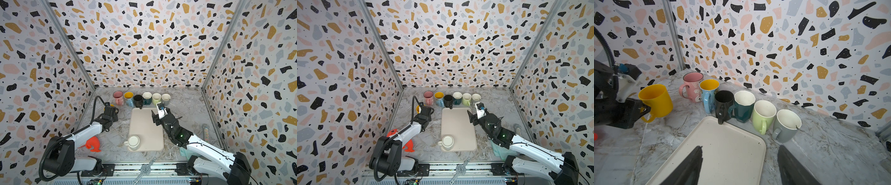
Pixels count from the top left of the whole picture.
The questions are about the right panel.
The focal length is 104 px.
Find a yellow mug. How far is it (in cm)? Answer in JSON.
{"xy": [655, 99], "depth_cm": 35.2}
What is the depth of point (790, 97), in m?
0.60
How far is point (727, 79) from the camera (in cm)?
71.6
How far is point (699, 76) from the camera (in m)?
0.51
